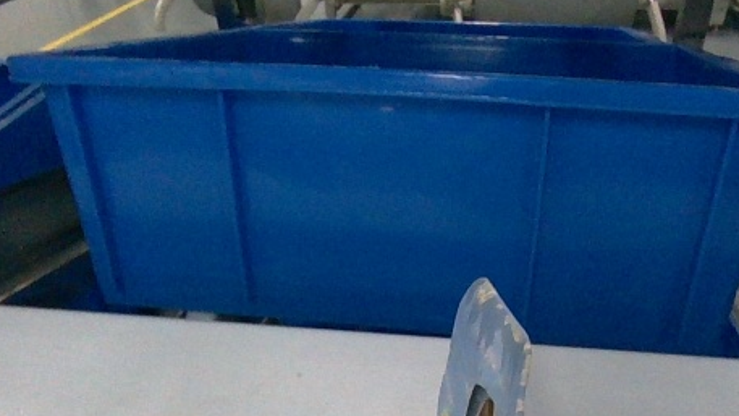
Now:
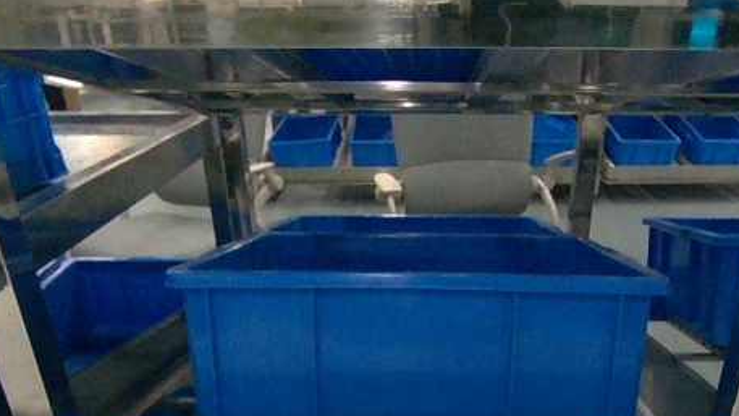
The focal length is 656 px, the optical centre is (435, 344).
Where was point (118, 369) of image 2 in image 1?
[37, 205]
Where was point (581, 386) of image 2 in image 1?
[646, 269]
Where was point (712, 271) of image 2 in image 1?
out of view
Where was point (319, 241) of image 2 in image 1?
[316, 42]
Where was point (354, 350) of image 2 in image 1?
[294, 191]
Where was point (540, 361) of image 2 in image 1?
[583, 226]
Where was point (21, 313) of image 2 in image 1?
out of view
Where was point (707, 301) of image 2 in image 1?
out of view
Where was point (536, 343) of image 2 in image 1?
[577, 196]
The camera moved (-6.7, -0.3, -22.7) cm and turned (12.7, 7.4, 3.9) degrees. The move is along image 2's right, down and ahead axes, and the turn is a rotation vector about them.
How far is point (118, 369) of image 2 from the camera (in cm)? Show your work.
Same point in image 1: (37, 205)
Lens distortion: small
Without the rotation = (37, 205) rotated by (-12.7, -7.4, -3.9) degrees = (-85, 379)
Disparity in x = -85 − 118 = -203 px
Pixels from centre = -85 − 435 = -520 px
Depth = (focal length × move right − pixels from centre × move ahead) / disparity = (656 × (-6.7) − (-520) × (-22.7)) / (-203) = (-4395.2 − 11804) / (-203) = -16199.2 / (-203) = 79.8 cm
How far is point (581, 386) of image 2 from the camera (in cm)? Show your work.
Same point in image 1: (646, 269)
Lens distortion: small
Without the rotation = (646, 269) rotated by (-12.7, -7.4, -3.9) degrees = (555, 404)
Disparity in x = 555 − 581 = -26 px
Pixels from centre = 555 − 435 = 120 px
Depth = (focal length × move right − pixels from centre × move ahead) / disparity = (656 × (-6.7) − 120 × (-22.7)) / (-26) = (-4395.2 − (-2724)) / (-26) = -1671.2 / (-26) = 64.3 cm
